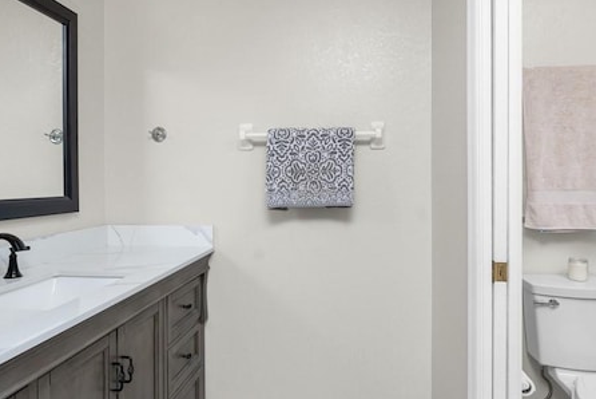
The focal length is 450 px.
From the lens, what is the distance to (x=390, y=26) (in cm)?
206

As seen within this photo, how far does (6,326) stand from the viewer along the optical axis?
1.03 meters

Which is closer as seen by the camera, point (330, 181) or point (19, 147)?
point (19, 147)

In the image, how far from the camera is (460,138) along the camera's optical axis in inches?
61.9

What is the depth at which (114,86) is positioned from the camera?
2.21 meters

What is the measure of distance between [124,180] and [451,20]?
1.65m

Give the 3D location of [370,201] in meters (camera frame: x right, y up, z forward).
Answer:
(0.34, -0.01, 2.11)

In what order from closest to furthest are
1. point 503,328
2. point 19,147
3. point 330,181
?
point 503,328 → point 19,147 → point 330,181

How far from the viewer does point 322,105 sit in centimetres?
211

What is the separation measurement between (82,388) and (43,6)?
1.45 m

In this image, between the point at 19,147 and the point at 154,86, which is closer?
the point at 19,147

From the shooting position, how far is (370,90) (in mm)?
2080

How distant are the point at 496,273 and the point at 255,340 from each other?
124 cm

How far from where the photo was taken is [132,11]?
7.18 feet

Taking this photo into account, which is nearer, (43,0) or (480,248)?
(480,248)

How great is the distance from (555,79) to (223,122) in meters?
1.43

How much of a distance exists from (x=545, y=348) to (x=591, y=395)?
6.6 inches

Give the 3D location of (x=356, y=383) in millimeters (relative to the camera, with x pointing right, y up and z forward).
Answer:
(275, -865, 2155)

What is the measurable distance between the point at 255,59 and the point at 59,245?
1.19 metres

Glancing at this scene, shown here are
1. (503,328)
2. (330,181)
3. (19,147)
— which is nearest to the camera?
(503,328)

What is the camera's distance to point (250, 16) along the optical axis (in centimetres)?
213

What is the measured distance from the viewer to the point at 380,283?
213 cm

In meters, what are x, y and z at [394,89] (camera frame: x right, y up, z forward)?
(0.45, 0.51, 2.07)
